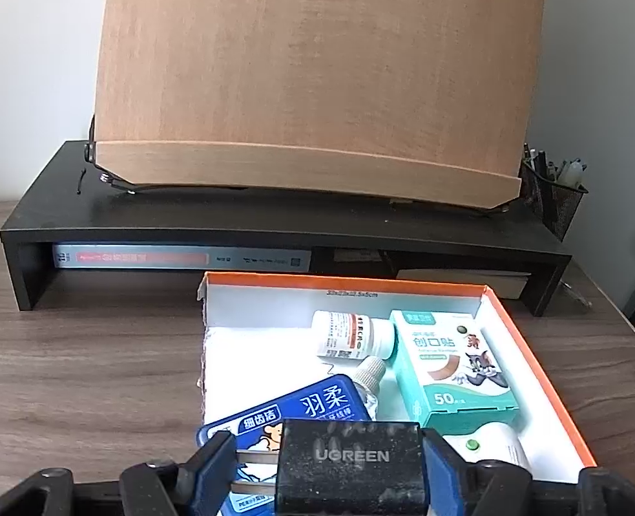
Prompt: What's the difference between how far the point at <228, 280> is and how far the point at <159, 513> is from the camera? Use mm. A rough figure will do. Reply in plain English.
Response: Estimated 265 mm.

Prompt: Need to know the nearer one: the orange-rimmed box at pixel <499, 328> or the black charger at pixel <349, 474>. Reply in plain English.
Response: The black charger is nearer the lens.

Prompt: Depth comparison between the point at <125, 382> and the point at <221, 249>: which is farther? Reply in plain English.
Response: That would be the point at <221, 249>.

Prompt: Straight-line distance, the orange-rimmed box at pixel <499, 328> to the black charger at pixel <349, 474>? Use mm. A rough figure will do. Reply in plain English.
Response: About 267 mm apart.

